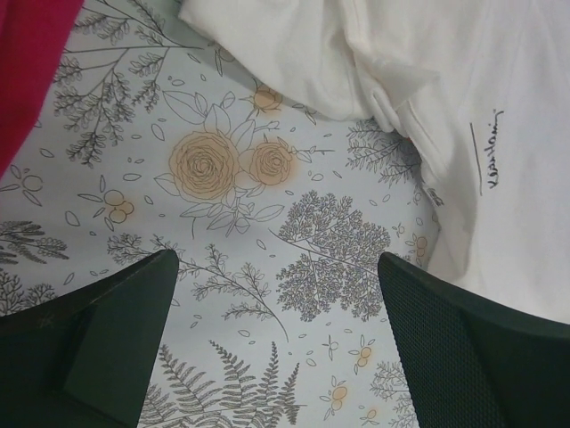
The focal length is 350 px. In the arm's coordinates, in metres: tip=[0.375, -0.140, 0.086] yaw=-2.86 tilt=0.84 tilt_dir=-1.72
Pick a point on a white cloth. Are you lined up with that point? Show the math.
White cloth: at (408, 75)
Going straight down, the gripper lands at: (228, 233)
Error right in the image ~ 0.107 m
Error up in the image ~ 0.096 m
Image right, in the arm's axes = (cos(yaw), sin(yaw)) = (cos(-2.86), sin(-2.86)) = (-0.961, -0.278)
Image up, in the arm's axes = (-sin(yaw), cos(yaw)) = (0.278, -0.961)
Move = error right * image right + error up * image up = 0.107 * (-0.961, -0.278) + 0.096 * (0.278, -0.961) = (-0.076, -0.122) m
Target = tip + move = (0.375, -0.140) + (-0.076, -0.122) = (0.299, -0.262) m
Length of the move = sqrt((-0.076)**2 + (-0.122)**2) = 0.144 m
Lined up (within 0.02 m)? 0.144 >= 0.02, so no
